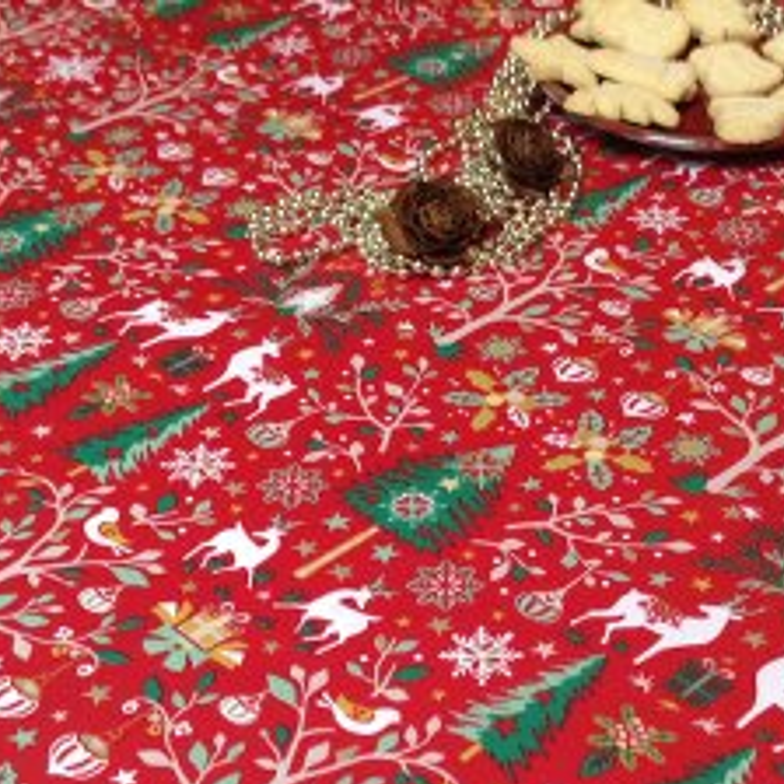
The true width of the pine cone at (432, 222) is six centimetres.
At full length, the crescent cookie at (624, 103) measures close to six centimetres.
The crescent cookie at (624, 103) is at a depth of one hundred forty centimetres.
